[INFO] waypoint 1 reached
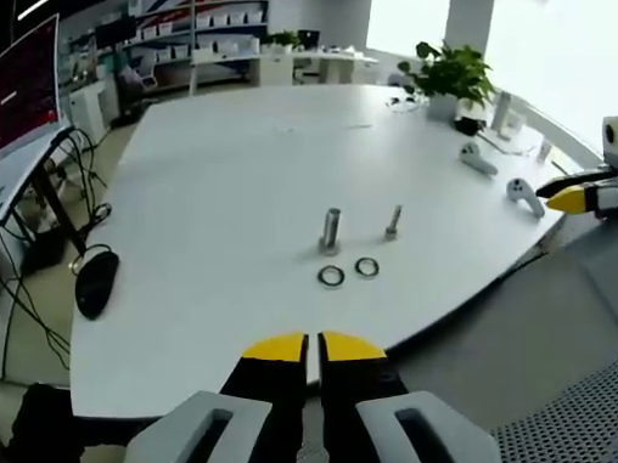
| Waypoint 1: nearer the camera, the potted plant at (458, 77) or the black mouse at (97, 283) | The black mouse. |
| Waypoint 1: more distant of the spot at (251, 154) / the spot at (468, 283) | The spot at (251, 154). |
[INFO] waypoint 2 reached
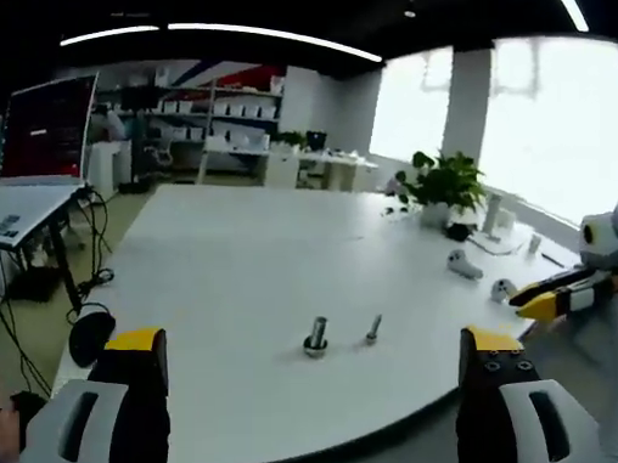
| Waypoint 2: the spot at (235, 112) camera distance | 489.6 cm. |
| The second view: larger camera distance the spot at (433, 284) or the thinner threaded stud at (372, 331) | The spot at (433, 284). |
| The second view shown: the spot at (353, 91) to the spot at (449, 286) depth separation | 422.3 cm. |
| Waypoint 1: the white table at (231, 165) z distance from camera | 52.8 cm. |
